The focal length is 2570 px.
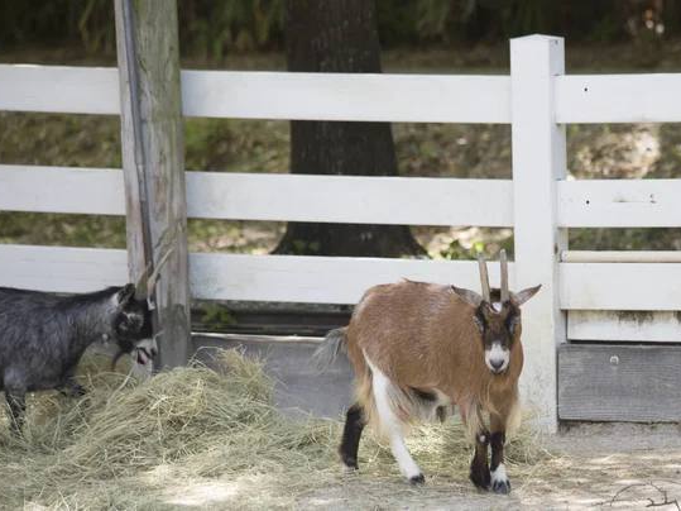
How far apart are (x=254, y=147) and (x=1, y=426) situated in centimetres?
1059

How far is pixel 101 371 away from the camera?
1355 cm

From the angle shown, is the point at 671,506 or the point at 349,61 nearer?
the point at 671,506

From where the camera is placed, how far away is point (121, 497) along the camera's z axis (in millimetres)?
10728

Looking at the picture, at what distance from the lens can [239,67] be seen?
87.5 ft

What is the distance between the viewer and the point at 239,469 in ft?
37.8

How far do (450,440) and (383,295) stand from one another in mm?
1033

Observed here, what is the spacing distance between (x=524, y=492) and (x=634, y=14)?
17.5 m

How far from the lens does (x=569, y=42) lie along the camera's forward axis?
27684 mm

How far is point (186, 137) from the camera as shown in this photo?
75.6 ft

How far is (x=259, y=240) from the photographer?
790 inches

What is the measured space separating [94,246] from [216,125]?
366 centimetres

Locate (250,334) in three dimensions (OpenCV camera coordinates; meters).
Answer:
(-0.53, 0.47, 15.13)

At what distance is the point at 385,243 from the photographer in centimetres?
1719

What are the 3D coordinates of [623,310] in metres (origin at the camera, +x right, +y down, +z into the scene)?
(1.39, 0.27, 12.58)

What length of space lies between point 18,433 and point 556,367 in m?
2.66

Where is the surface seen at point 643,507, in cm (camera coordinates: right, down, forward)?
(120, 100, 1015)

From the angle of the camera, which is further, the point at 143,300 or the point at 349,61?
the point at 349,61

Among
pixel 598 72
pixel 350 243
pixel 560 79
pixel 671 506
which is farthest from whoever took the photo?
pixel 598 72

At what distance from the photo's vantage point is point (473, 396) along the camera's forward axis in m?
10.6

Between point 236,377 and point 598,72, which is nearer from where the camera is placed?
point 236,377

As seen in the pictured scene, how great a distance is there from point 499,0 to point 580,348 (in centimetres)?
1532

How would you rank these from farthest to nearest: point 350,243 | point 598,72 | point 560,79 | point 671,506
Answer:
1. point 598,72
2. point 350,243
3. point 560,79
4. point 671,506
